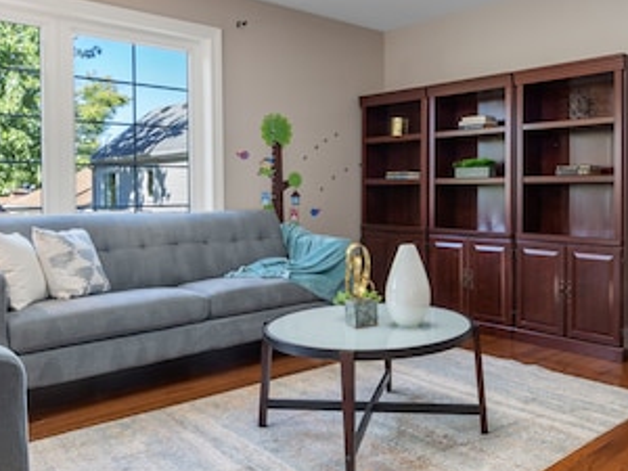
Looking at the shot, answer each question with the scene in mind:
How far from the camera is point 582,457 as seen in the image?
2301 millimetres

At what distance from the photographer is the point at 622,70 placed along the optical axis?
3.50 metres

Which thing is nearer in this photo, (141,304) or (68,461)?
(68,461)

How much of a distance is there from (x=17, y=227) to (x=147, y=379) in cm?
110

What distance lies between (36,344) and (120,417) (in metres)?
0.52

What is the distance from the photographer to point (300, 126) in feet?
17.0

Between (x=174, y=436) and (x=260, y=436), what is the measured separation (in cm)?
37

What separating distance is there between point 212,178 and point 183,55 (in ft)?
3.07

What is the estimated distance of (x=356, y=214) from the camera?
5.64 metres

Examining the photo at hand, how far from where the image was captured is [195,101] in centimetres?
471

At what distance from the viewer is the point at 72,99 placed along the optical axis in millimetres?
4178

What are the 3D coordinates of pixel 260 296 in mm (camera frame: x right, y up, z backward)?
(-297, -362, -3835)

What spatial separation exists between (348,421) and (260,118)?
3182mm

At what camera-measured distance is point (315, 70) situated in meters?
5.24

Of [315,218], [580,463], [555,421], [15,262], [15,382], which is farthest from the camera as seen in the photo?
[315,218]

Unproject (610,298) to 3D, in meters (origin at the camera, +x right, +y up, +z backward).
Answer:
(1.85, -0.39, -3.59)

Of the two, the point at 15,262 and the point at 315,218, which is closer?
the point at 15,262

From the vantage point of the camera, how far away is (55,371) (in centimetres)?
319

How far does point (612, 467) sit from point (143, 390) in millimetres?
2376

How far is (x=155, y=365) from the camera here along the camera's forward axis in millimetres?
3872

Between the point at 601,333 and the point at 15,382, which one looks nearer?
the point at 15,382

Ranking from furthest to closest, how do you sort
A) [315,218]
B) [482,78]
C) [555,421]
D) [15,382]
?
[315,218] > [482,78] > [555,421] > [15,382]

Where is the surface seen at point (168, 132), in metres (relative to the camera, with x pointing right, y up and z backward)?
(-1.02, 0.76, -4.64)
